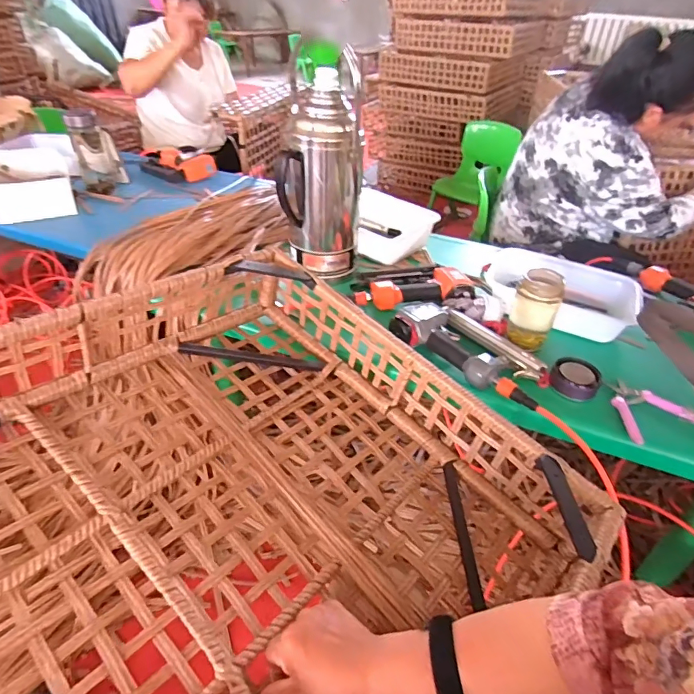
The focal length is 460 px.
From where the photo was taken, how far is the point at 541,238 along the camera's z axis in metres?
1.459

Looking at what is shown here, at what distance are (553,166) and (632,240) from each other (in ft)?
1.471

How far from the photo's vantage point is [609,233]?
56.73 inches

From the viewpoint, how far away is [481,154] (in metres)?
2.313

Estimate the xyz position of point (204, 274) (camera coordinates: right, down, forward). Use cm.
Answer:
(-20.9, -10.8, 68.1)

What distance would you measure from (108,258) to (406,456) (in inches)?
31.39

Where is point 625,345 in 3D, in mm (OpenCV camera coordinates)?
(548, -4, 871)

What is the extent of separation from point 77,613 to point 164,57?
5.949ft

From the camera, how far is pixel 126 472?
0.568 m

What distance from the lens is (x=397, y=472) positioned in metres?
0.654

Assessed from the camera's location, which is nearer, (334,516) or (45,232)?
(334,516)

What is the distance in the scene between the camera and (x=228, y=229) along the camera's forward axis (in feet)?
3.471

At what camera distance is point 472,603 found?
533 millimetres

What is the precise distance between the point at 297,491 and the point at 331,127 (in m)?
0.639

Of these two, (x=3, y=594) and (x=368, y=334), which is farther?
(x=368, y=334)

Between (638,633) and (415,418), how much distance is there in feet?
1.444

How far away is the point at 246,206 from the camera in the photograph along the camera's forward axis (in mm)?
1144

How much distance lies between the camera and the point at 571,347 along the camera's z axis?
872 millimetres

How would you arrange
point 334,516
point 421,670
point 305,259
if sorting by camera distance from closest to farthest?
point 421,670 → point 334,516 → point 305,259

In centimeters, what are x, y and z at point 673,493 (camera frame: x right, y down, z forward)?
(87.2, 39.1, 118.3)

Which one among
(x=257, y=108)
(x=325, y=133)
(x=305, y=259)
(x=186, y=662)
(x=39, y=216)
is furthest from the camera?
(x=257, y=108)

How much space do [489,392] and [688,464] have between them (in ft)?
0.976
